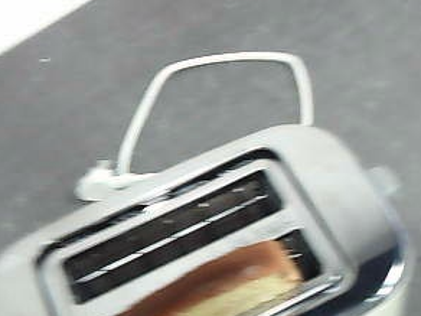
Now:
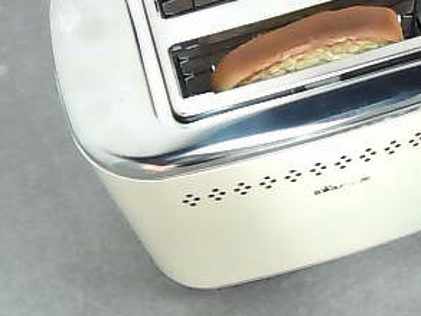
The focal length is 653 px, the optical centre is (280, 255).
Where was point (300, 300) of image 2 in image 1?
out of view
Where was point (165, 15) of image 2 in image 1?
[79, 300]
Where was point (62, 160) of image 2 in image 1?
out of view
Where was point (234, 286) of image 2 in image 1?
out of view
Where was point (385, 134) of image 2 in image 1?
out of view
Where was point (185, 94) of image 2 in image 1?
out of view
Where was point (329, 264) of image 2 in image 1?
out of view
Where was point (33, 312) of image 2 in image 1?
out of view
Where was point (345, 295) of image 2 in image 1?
out of view
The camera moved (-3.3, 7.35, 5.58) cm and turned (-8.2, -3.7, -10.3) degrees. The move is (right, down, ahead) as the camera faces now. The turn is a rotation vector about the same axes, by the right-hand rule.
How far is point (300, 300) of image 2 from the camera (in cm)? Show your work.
Match in image 1: out of view, so can't triangulate
Depth ≈ 46.1 cm
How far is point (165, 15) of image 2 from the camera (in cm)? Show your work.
Match in image 1: (79, 300)
Lens distortion: small
Without the rotation = (79, 300) rotated by (8.2, 3.7, 10.3) degrees = (127, 174)
Parallax in y = 174 − 15 = 159 px
Pixels from centre = 174 − 255 = -81 px
Depth = (focal length × move down − pixels from centre × move ahead) ÷ parallax = (653 × 7.35 − (-81) × 5.58) ÷ 159 = (4799.55 − (-451.98)) ÷ 159 = 5251.53 ÷ 159 = 33.0 cm
